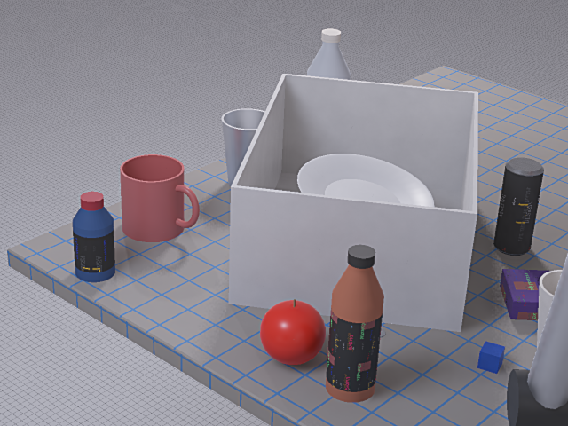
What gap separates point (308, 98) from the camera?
66.83 inches

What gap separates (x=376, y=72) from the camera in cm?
405.5

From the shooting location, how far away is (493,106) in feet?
6.754

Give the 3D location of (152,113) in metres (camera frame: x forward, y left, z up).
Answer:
(3.632, 0.438, 0.332)

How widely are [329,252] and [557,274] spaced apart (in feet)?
0.919

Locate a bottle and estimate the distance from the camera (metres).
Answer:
[355,329], 1.202 metres

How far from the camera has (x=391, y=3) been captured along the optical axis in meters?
4.810

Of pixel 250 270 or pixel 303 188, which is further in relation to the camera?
pixel 303 188

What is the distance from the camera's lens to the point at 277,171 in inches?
67.45

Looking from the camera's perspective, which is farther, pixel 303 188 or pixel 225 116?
pixel 225 116

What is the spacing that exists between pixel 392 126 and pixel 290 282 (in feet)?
1.347

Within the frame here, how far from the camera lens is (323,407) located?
1239 millimetres

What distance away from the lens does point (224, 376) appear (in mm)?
1283

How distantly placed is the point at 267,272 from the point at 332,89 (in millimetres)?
408

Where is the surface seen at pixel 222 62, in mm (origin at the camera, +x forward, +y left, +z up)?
(4079, 230, 561)

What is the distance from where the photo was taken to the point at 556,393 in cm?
98.3

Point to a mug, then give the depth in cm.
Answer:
(154, 200), 152.2 cm

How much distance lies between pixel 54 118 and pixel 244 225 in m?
2.328

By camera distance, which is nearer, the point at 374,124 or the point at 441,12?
the point at 374,124
